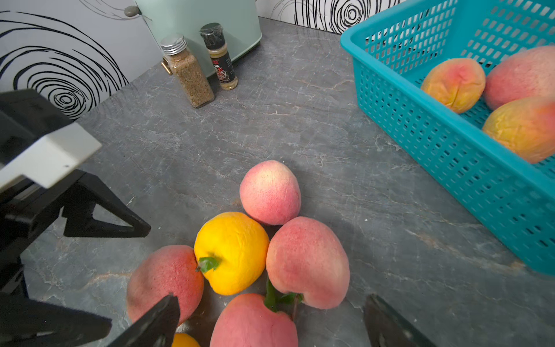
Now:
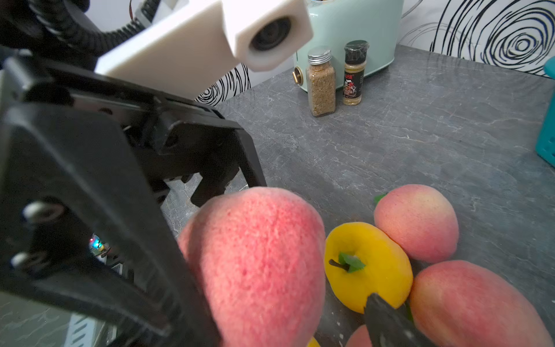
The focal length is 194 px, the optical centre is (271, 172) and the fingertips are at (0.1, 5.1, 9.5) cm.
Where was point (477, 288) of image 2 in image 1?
[296, 240]
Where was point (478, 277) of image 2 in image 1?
[299, 230]
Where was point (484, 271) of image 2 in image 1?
[307, 223]
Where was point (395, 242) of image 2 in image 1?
[251, 218]
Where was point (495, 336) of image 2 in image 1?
[303, 274]
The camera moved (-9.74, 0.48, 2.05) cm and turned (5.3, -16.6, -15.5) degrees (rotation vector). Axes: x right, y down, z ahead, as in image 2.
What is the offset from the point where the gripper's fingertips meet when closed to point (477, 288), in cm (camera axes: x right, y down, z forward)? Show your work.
In image 1: (296, 240)
Lens distortion: small
Without the rotation = (296, 240) rotated by (-5.3, 16.6, 15.5) degrees = (334, 279)
Parallax in x = 334 - 477 = -143 px
Pixels from centre = 334 - 271 = 63 px
Depth = (focal length * move right - pixels from centre * move ahead) / parallax = (194 * (-9.74) - 63 * 2.05) / (-143) = (-1889.56 - 129.15) / (-143) = -2018.71 / (-143) = 14.1 cm
Right of the camera ~ 15.1 cm
Down from the camera ~ 7.9 cm
From the fingertips = (right, down, depth) - fingertips = (15.1, 7.9, 14.1) - (0.1, 5.1, 9.5) = (15.0, 2.8, 4.6) cm
Would closing now pinch that exact spot? no
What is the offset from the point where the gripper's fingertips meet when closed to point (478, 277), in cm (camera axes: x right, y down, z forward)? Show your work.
In image 1: (299, 230)
Lens distortion: small
Without the rotation = (299, 230) rotated by (-5.3, 16.6, 15.5) degrees = (340, 270)
Parallax in x = 340 - 478 = -138 px
Pixels from centre = 340 - 271 = 69 px
Depth = (focal length * move right - pixels from centre * move ahead) / parallax = (194 * (-9.74) - 69 * 2.05) / (-138) = (-1889.56 - 141.45) / (-138) = -2031.01 / (-138) = 14.7 cm
Right of the camera ~ 15.8 cm
Down from the camera ~ 7.4 cm
From the fingertips = (right, down, depth) - fingertips = (15.8, 7.4, 14.7) - (0.1, 5.1, 9.5) = (15.7, 2.3, 5.2) cm
Would closing now pinch that exact spot? no
